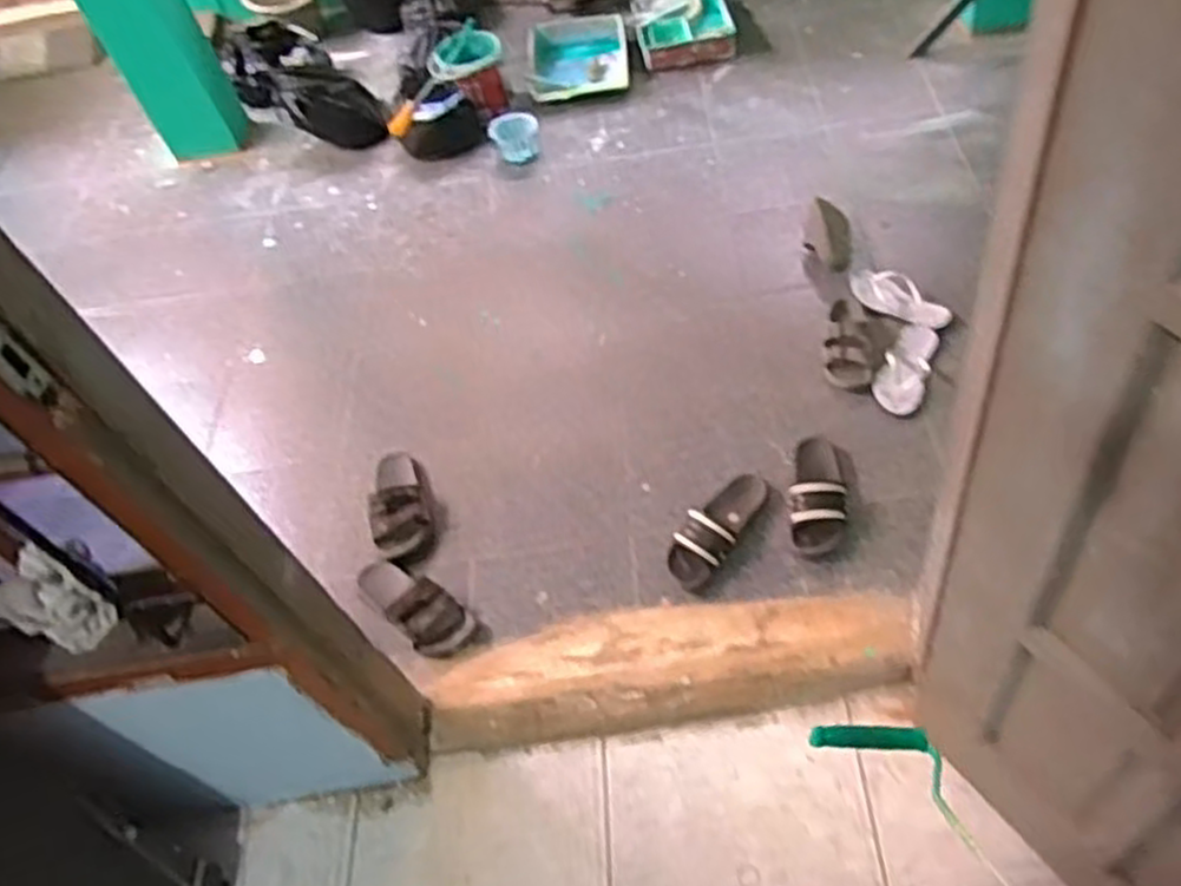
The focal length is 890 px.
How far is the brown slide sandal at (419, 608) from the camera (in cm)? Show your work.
Endpoints: (372, 562), (461, 651)
True size ≈ 22.7 cm
Size in pixels = √((461 − 372)² + (651 − 562)²) = 126 px
Distance from the camera = focal length × true size / size in pixels = 890 × 22.7 / 126 = 160.3 cm
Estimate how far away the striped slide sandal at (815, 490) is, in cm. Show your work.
Endpoints: (824, 437), (814, 559)
True size ≈ 22.8 cm
Size in pixels = √((824 − 814)² + (559 − 437)²) = 122 px
Distance from the camera = focal length × true size / size in pixels = 890 × 22.8 / 122 = 166.3 cm
